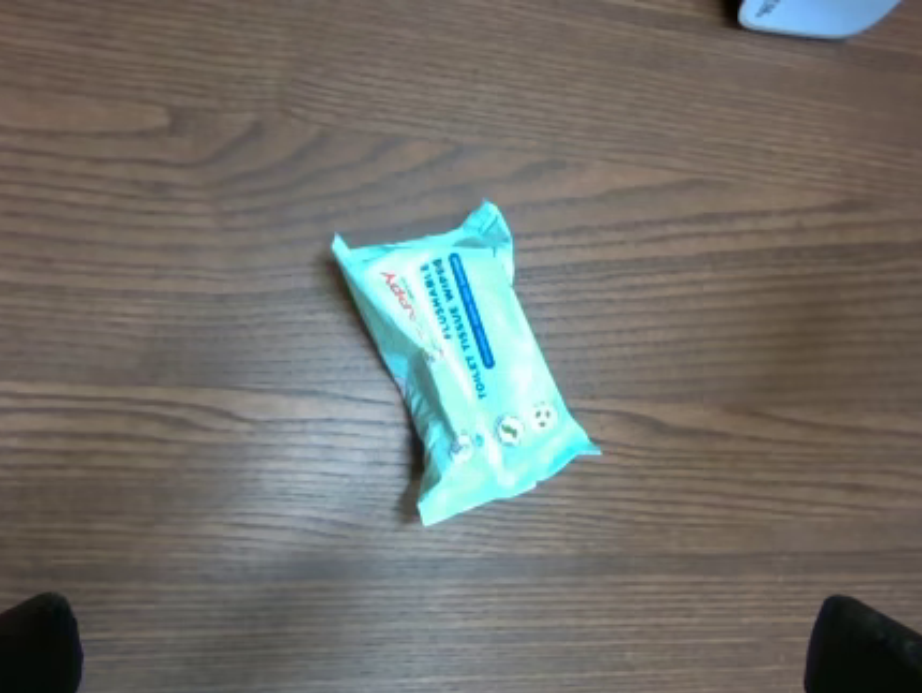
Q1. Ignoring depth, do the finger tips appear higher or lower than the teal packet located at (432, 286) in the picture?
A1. In the picture, the finger tips appear lower than the teal packet located at (432, 286).

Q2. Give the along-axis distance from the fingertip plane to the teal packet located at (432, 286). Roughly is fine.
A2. 20 cm more.

